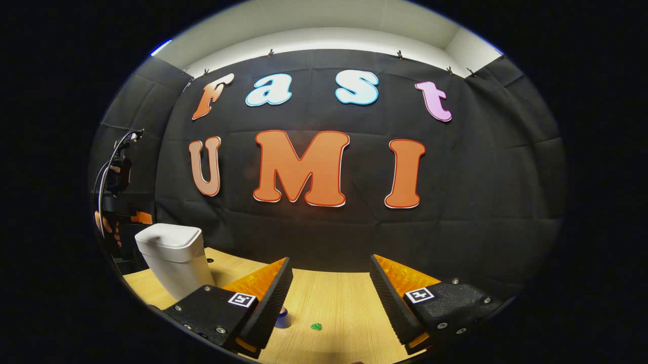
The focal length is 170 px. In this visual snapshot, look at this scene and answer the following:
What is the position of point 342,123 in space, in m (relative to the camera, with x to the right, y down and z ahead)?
(0.065, -0.269, 0.562)

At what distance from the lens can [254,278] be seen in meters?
0.098

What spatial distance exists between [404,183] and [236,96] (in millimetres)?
889

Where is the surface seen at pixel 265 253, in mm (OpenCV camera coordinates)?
(-276, 349, 649)

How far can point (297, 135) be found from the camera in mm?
573

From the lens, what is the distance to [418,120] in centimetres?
54.1

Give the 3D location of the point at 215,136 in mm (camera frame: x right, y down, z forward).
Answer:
(-518, -266, 598)

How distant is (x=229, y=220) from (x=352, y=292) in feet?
2.069

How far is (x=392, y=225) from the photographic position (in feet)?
1.905

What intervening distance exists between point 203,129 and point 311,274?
965mm

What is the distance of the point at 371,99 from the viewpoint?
0.555 metres

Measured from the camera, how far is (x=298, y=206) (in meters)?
0.596

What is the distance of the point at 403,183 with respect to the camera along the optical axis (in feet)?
1.831

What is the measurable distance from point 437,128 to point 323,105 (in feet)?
1.638

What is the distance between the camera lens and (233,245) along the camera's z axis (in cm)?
66.0

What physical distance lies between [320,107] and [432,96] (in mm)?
548

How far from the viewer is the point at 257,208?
0.610 metres

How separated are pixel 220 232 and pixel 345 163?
69.5cm
